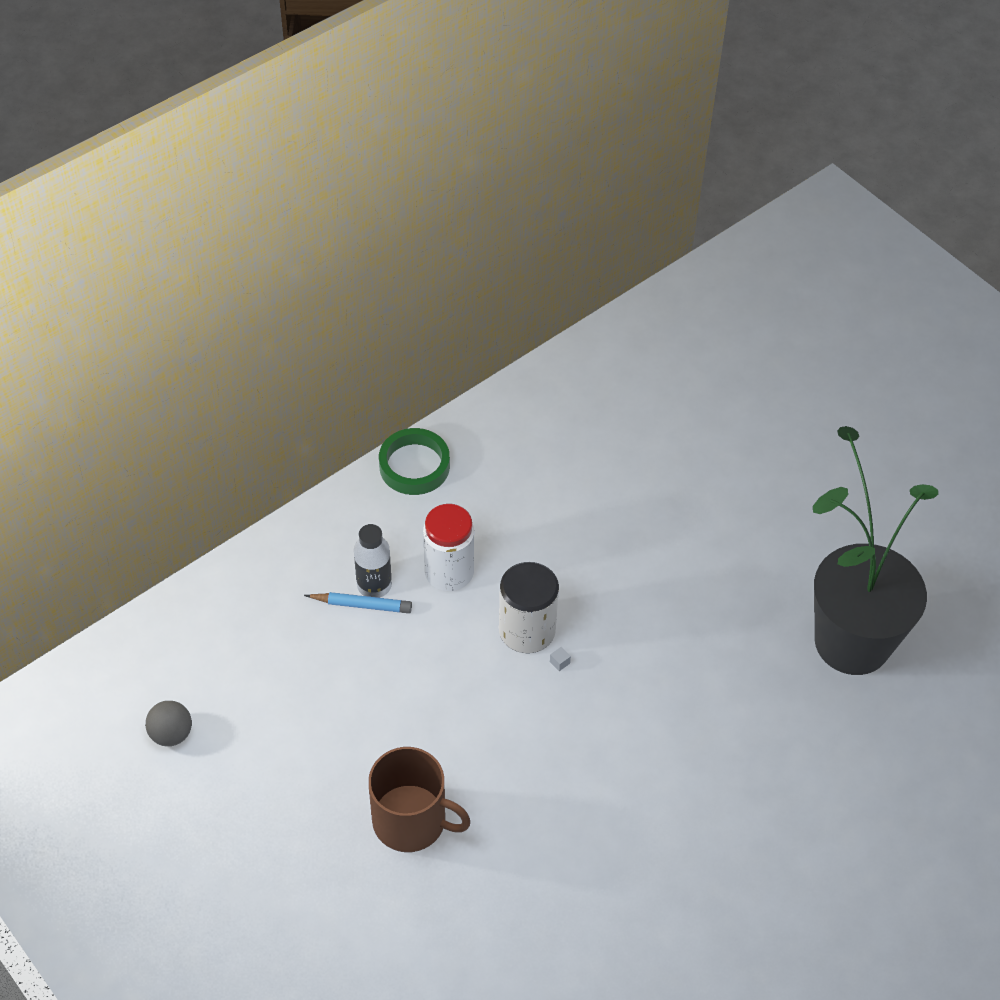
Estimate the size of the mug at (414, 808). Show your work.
Actual span ≈ 12.5 cm
Edges: (389, 750), (430, 844)
Span in the image = √((430 - 389)² + (844 - 750)²) = 103 px
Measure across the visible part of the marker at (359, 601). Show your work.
Actual span ≈ 14.2 cm
Edges: (304, 595), (411, 607)
Span in the image = √((411 - 304)² + (607 - 595)²) = 108 px
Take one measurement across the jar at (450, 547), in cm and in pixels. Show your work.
Actual span ≈ 6.3 cm
Edges: (424, 547), (473, 547)
Span in the image = 473 - 424 = 49 px
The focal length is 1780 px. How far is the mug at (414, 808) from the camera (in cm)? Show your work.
Depth = focal length × actual span / span in the image = 1780 × 12.5 / 103 = 216.0 cm
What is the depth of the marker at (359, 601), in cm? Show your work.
Depth = focal length × actual span / span in the image = 1780 × 14.2 / 108 = 234.0 cm
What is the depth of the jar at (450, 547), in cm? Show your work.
Depth = focal length × actual span / span in the image = 1780 × 6.3 / 49 = 228.9 cm
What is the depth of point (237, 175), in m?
2.350
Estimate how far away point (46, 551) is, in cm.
261.7
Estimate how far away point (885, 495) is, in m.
2.455
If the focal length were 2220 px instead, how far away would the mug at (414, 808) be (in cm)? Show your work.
Depth = focal length × actual span / span in the image = 2220 × 12.5 / 103 = 269.4 cm
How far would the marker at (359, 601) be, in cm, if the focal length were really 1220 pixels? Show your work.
Depth = focal length × actual span / span in the image = 1220 × 14.2 / 108 = 160.4 cm
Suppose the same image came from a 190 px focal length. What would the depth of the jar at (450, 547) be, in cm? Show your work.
Depth = focal length × actual span / span in the image = 190 × 6.3 / 49 = 24.4 cm
